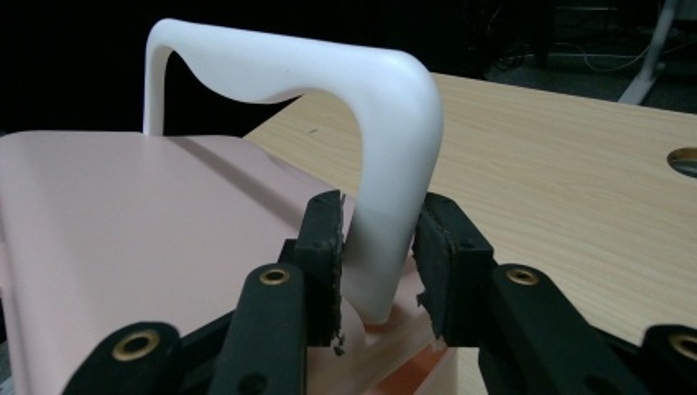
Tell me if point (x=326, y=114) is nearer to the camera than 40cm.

no

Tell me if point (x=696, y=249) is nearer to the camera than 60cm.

yes

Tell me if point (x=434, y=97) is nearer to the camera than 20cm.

yes

